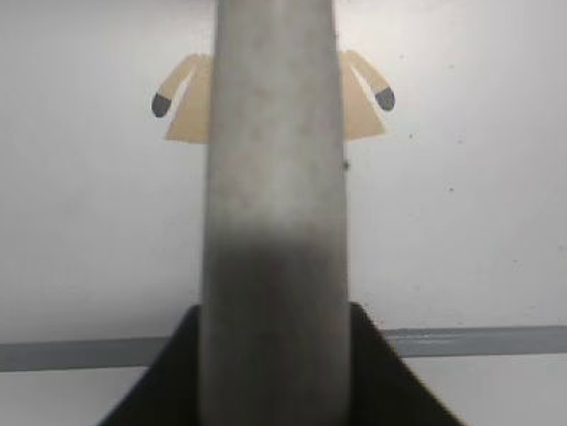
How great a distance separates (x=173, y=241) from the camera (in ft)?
0.662

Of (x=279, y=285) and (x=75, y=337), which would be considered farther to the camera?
(x=75, y=337)

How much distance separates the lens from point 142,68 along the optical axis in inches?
7.84

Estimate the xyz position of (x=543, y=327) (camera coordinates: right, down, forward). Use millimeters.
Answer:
(73, 32, 200)

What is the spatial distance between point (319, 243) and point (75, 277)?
13.3 cm

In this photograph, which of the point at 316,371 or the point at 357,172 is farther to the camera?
the point at 357,172

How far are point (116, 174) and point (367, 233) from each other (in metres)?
0.073

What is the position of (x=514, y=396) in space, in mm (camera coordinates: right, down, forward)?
(67, 53, 207)

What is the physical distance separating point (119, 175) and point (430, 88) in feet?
0.298

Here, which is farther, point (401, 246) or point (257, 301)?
point (401, 246)

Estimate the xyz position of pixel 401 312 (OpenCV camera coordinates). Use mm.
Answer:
(34, 28, 201)

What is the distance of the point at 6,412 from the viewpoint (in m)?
0.211

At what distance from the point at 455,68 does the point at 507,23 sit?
0.72 inches

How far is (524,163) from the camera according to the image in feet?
0.648

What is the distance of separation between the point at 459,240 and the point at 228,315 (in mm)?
125

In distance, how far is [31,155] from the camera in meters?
0.202

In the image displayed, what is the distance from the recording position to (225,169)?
3.50 inches

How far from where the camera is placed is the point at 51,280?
0.667ft

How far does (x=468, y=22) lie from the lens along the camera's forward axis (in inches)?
7.71

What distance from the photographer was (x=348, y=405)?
0.302ft

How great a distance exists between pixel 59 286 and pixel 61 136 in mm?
43
